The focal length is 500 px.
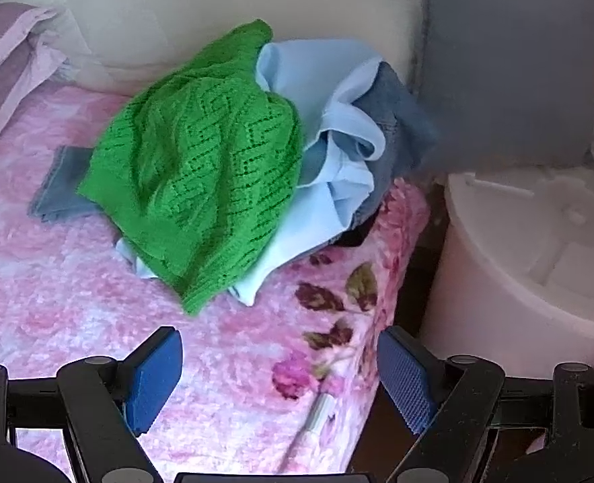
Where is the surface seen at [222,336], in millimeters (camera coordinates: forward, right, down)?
(635, -95, 122)

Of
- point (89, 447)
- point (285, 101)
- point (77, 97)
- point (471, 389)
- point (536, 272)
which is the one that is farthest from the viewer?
point (77, 97)

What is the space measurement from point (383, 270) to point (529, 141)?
380 millimetres

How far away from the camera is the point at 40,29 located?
0.917 meters

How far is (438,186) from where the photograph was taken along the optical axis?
0.956m

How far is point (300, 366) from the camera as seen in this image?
605mm

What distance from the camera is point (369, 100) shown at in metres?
0.634

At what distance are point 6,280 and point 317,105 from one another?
52.2cm

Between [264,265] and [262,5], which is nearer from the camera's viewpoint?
[264,265]

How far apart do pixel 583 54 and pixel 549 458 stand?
90.9 cm

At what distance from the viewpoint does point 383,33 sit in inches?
30.95

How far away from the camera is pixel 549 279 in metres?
0.703

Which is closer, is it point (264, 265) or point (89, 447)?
point (89, 447)

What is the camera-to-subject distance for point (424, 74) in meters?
0.772

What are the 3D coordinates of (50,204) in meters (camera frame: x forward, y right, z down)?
(0.766, -0.412, -0.059)

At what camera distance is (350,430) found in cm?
60.9

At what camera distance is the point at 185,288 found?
0.632 m

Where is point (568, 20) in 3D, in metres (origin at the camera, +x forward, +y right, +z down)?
(0.705, 0.470, -0.367)

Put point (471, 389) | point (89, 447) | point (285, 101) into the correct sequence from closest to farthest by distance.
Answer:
point (89, 447) < point (471, 389) < point (285, 101)

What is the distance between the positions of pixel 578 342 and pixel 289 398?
46.4cm

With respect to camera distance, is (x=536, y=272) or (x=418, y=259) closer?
(x=536, y=272)

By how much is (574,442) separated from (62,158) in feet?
3.022

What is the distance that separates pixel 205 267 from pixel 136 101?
0.963ft
